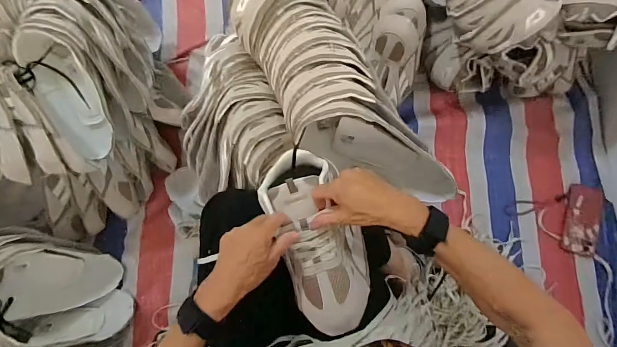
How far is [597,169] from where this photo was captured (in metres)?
0.823

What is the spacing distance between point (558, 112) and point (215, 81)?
0.801 m

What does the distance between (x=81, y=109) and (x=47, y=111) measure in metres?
0.057

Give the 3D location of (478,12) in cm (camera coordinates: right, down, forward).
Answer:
(31.0, -29.3, 63.0)

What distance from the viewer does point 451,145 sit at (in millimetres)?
840

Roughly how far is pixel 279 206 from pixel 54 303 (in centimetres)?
58.0

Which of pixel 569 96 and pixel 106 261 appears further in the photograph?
pixel 569 96

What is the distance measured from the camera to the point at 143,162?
0.777m

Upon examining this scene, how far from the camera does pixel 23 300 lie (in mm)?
676

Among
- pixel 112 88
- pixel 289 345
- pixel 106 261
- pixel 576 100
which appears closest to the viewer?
pixel 289 345

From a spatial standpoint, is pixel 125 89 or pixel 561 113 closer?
pixel 125 89

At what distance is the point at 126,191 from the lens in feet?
2.510

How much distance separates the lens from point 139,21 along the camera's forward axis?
2.558 feet

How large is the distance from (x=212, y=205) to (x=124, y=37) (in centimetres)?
42.1

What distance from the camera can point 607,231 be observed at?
77.6 cm

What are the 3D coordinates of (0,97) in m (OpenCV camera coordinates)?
(-0.532, -0.132, 0.592)

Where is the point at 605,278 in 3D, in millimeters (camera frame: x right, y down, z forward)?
(658, 234, 763)

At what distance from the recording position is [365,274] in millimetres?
477

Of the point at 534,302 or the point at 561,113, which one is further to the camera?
the point at 561,113

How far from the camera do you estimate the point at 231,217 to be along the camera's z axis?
0.555 metres

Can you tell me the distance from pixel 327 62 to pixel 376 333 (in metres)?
0.393

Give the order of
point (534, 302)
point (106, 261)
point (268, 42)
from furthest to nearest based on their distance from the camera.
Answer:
point (106, 261) → point (268, 42) → point (534, 302)

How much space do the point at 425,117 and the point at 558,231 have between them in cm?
39.9
